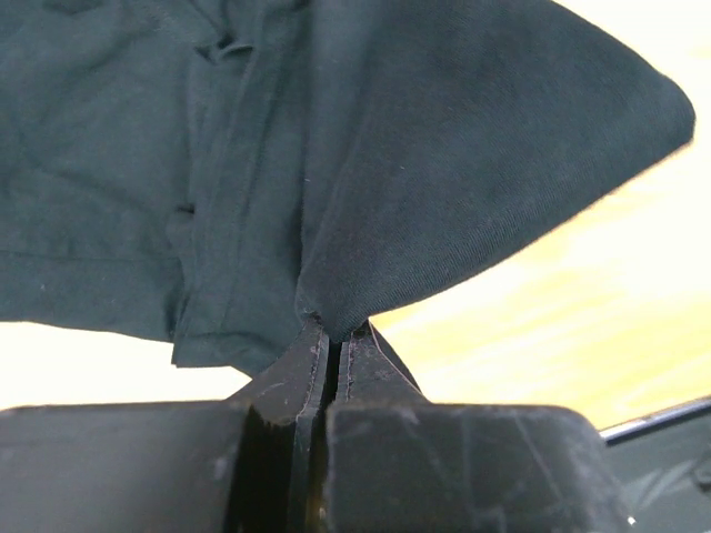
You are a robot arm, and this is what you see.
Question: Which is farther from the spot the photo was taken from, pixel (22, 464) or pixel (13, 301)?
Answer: pixel (13, 301)

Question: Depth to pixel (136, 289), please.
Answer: 270 mm

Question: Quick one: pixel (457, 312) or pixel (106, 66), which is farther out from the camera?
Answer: pixel (457, 312)

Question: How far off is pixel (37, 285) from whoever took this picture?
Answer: 265 mm

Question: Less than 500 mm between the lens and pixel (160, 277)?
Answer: yep

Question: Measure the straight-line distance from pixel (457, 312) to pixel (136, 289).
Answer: 208 mm

